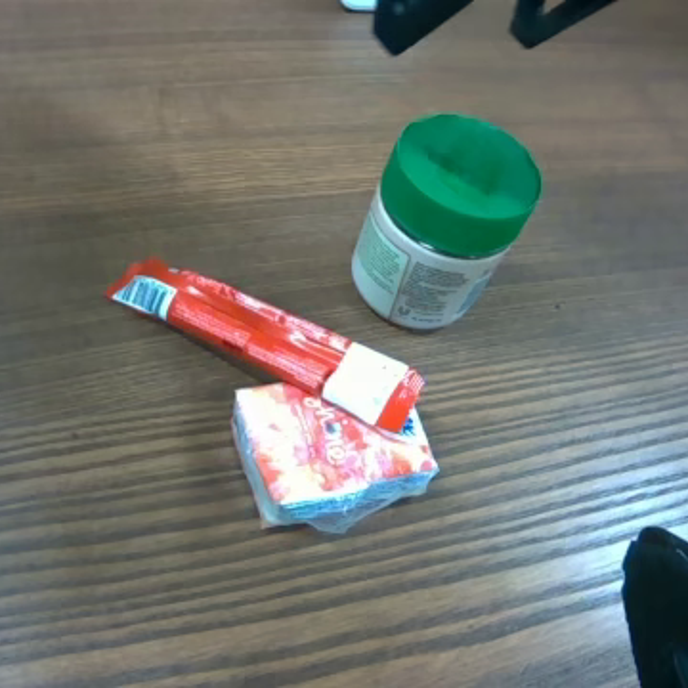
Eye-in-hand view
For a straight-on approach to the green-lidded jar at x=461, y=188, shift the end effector 6.3 cm right and 1.8 cm up.
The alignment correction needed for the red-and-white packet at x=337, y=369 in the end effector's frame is 1.2 cm right and 4.7 cm down.
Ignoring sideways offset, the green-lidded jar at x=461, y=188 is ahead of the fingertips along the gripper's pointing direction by 18.7 cm.
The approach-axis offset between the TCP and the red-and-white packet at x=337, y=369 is 15.1 cm.
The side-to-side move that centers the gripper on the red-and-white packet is 1.2 cm right.
